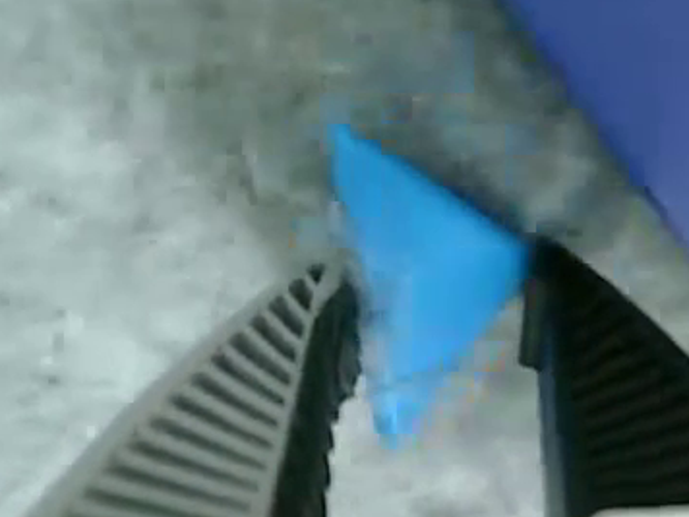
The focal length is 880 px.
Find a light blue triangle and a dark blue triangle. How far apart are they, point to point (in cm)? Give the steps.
Light blue triangle: pixel (419, 260), depth ≈ 11.3 cm
Dark blue triangle: pixel (668, 47), depth ≈ 10.1 cm
Difference across the image ≈ 3.9 cm
Depth difference = 11.3 - 10.1 = 1.2 cm
Total distance = sqrt(difference across the image^2 + depth difference^2) = sqrt(3.9^2 + 1.2^2) = 4.1 cm
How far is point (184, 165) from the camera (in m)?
0.113
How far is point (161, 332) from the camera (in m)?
0.124
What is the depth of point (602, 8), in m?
0.100
